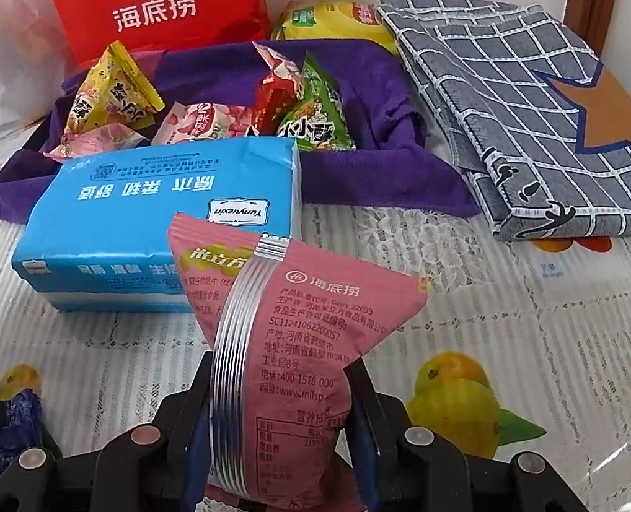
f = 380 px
If you measured straight from the point at (261, 450) to the point at (175, 26) with a ruler, what would you get?
1. 33.9 inches 2. 156.5 inches 3. 72.9 inches 4. 15.8 inches
Answer: 4. 15.8 inches
How far away from the viewer does the point at (261, 450) sit?
1. 2.3 inches 2. 3.5 inches
Answer: 2. 3.5 inches
Between the point at (97, 138) and the point at (328, 358), which is further from where the shot was taken?
1. the point at (97, 138) 2. the point at (328, 358)
Answer: 1. the point at (97, 138)
depth of the point at (218, 485)
1. 2.0 inches 2. 3.8 inches
Answer: 2. 3.8 inches
Distance of the point at (175, 26) from the lens?
1. 42.1 inches 2. 7.2 inches 3. 23.4 inches 4. 13.0 inches
Answer: 4. 13.0 inches
camera to the point at (287, 36) distance pls
1. 14.2 inches 2. 21.3 inches
Answer: 1. 14.2 inches
